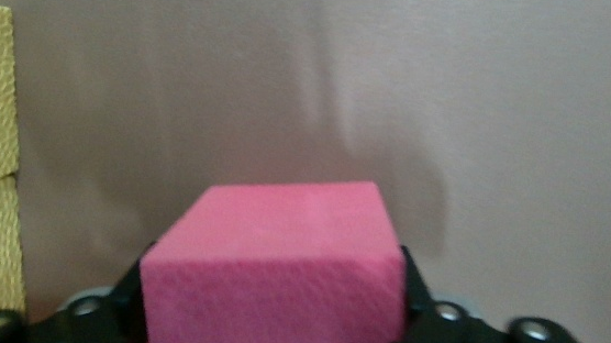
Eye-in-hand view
The Euclidean distance from the gripper fingertips to the pink block located at (279,277) is 2.7in.
